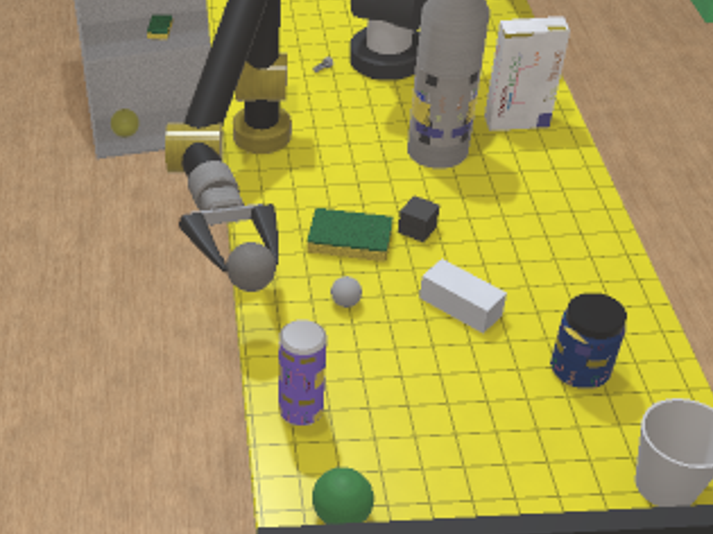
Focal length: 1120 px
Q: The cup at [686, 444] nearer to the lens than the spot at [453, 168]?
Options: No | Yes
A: Yes
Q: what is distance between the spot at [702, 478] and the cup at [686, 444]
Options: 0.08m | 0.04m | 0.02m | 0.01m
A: 0.08m
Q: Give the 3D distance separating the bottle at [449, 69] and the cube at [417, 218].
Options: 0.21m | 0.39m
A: 0.21m
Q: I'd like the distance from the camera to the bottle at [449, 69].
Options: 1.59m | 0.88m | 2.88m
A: 1.59m
